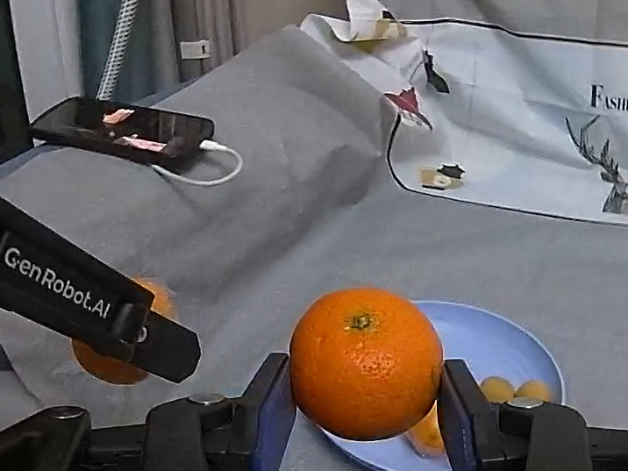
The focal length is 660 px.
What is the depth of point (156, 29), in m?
1.049
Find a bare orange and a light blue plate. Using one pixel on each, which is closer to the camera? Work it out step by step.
Bare orange: at (366, 356), depth ≈ 12.6 cm
Light blue plate: at (493, 344), depth ≈ 52.8 cm
Comparison: 12.6 < 52.8
Answer: bare orange
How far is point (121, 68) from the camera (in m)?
0.991
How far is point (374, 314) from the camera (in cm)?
13.3
